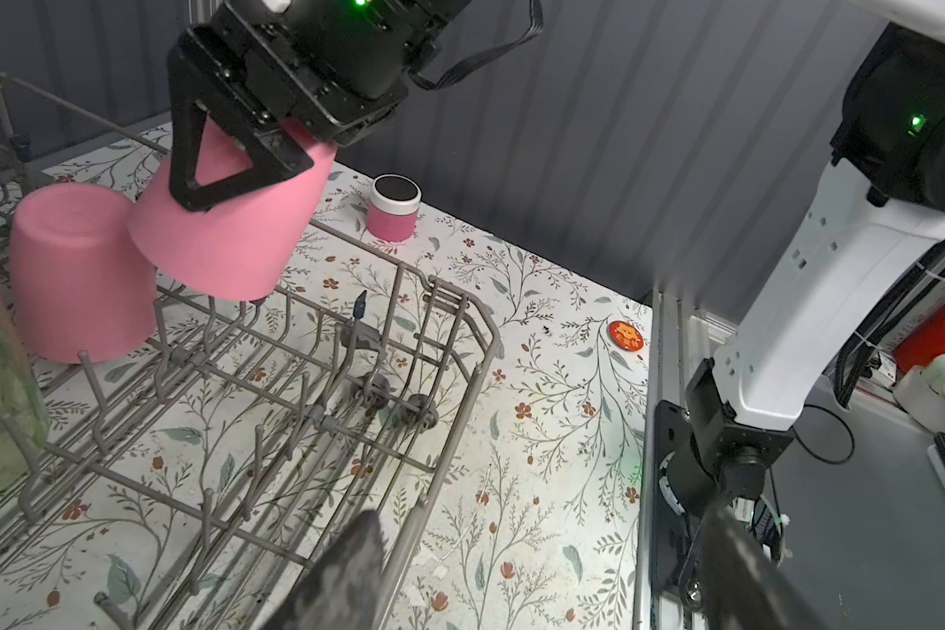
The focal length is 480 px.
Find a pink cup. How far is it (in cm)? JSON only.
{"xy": [81, 273], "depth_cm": 31.1}
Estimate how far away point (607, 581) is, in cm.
40.5
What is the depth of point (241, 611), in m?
0.31
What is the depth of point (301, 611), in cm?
6.8
